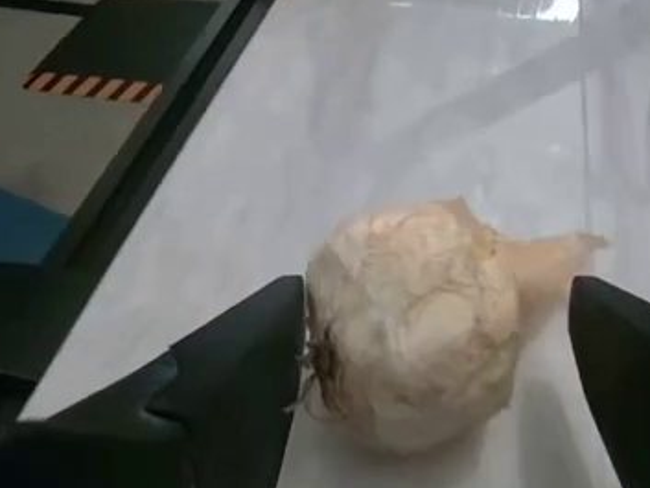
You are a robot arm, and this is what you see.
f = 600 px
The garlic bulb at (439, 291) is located 22 mm from the end effector's fingertips.
